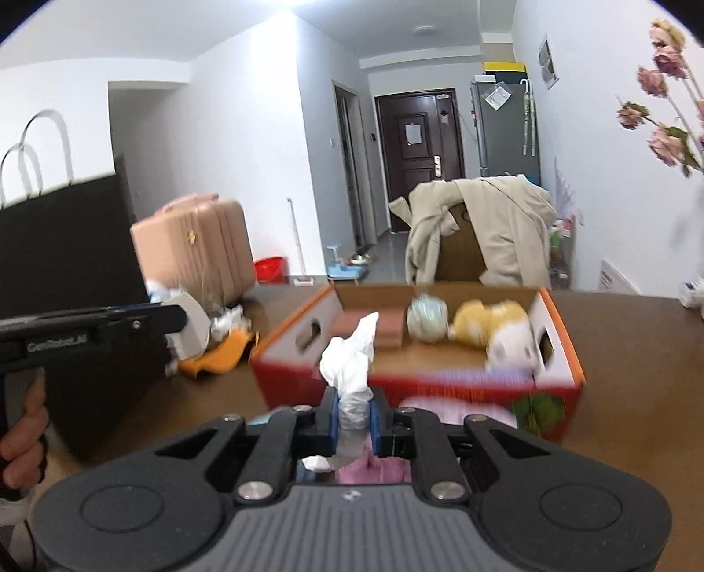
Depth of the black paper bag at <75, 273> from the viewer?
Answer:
300 millimetres
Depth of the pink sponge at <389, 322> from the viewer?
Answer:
455 millimetres
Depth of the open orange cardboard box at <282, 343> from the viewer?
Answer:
385 millimetres
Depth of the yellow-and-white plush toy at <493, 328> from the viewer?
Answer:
380 millimetres
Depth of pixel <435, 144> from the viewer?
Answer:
4023 millimetres
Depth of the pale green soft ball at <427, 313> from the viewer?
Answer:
423 millimetres
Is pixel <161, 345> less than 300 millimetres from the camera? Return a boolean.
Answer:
False
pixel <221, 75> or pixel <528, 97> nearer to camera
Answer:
Pixel <528, 97>
